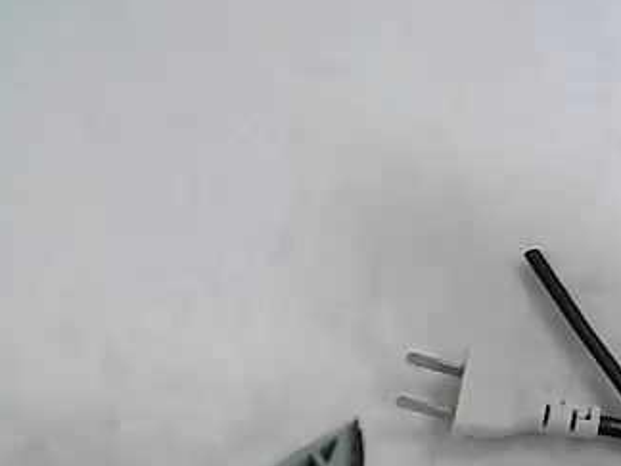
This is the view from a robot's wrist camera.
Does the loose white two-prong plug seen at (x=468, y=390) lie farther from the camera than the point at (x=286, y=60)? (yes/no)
No
